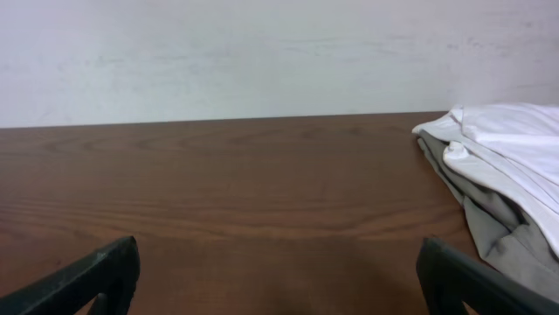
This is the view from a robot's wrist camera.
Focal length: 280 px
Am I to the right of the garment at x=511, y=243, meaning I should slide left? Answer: no
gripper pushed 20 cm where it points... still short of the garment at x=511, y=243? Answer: no
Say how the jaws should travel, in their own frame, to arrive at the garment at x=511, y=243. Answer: 21.5 cm right, then 10.9 cm down, then 13.1 cm forward
